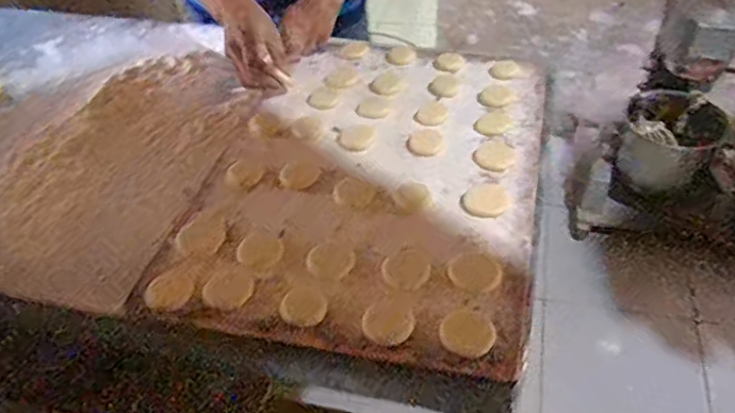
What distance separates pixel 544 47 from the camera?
2.199m

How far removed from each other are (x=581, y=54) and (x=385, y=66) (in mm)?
1369

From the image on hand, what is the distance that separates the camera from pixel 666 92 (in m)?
1.881

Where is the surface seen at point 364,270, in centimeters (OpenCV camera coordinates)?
(-0.3, 7.3, 71.2)

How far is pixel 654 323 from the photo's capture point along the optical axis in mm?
1916

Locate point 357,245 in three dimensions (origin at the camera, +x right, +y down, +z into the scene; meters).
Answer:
(-0.012, 0.046, 0.742)

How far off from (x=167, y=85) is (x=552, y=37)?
1.523 meters

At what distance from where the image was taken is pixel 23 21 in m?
1.216

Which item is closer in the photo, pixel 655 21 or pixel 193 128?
pixel 193 128

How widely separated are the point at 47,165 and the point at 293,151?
1.161 ft

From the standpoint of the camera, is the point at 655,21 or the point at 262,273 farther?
the point at 655,21

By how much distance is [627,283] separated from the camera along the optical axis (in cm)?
194.6

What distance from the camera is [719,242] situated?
1.893 meters

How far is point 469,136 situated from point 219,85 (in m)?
0.440

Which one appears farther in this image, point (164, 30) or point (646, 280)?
point (646, 280)

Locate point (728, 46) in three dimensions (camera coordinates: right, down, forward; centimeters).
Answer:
(91.1, -40.5, 158.9)

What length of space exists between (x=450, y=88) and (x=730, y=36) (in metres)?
1.013

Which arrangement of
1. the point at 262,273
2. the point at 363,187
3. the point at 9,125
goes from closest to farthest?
the point at 262,273
the point at 363,187
the point at 9,125

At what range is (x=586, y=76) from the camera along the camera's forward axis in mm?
2185

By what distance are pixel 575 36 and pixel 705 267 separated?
2.791 feet

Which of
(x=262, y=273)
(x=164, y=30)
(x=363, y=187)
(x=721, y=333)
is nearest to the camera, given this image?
(x=262, y=273)

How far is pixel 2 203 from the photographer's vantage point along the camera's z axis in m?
0.861

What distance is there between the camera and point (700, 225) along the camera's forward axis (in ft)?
6.255
